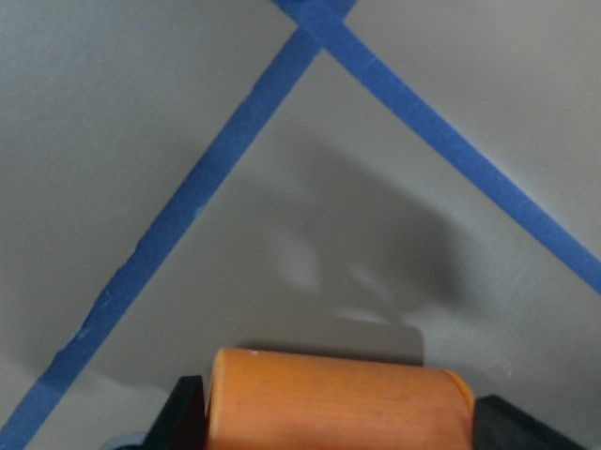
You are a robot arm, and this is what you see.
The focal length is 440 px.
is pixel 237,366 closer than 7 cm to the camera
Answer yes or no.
no

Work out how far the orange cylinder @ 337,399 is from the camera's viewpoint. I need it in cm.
13.1 cm

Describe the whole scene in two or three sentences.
A smooth grey surface is seen up close, with two strips of blue tape that cross near the top. At the bottom edge, an orange, rounded object sits between dark gripper fingers. Soft shadows and a few pale reflections fall across the middle of the surface.

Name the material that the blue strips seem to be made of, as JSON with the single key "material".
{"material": "adhesive tape"}

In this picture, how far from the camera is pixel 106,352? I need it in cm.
14.7 cm

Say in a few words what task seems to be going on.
Gripping or moving an orange object

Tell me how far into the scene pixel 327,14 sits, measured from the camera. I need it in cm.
13.8 cm

